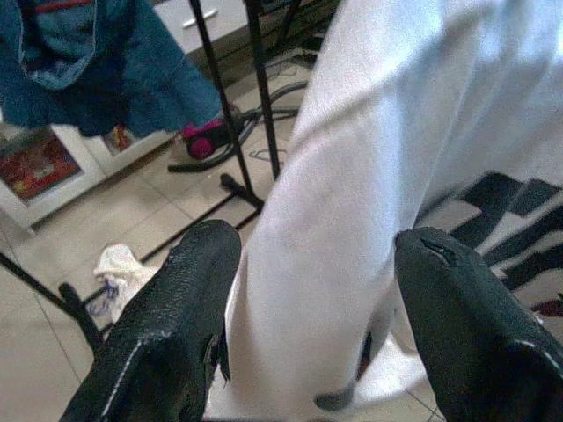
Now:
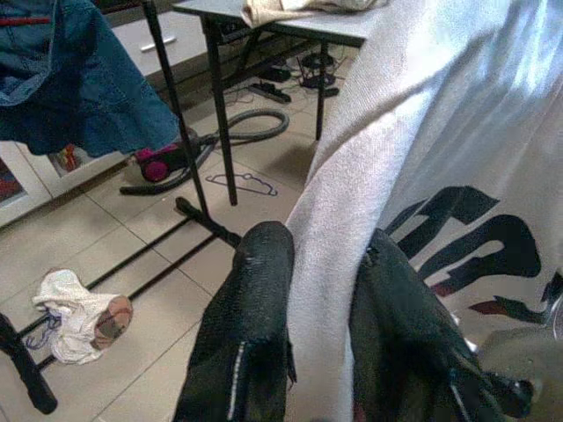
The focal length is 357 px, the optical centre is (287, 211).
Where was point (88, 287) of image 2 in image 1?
[141, 260]
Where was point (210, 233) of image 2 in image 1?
[254, 209]
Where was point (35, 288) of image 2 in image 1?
[95, 261]
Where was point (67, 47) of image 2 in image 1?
[109, 28]
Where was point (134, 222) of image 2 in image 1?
[181, 199]
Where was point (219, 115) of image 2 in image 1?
[261, 89]
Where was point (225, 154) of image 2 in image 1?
[268, 129]
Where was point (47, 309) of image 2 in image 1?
[105, 280]
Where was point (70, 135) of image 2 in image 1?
[117, 116]
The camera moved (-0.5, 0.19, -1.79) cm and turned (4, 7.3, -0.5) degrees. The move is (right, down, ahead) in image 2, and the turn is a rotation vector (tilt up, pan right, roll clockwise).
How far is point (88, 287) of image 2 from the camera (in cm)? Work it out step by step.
Same point in image 1: (141, 260)
Lens distortion: small
Without the rotation = (141, 260) rotated by (-4, -7.3, 0.5) degrees = (82, 288)
Shift in x = 82 - 88 = -6 px, too small to triangulate
Estimated depth ~ 107.0 cm
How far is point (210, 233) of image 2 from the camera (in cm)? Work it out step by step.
Same point in image 1: (254, 209)
Lens distortion: small
Without the rotation = (254, 209) rotated by (-4, -7.3, 0.5) degrees = (207, 234)
Shift in x = 207 - 210 = -3 px, too small to triangulate
Estimated depth ~ 122.8 cm
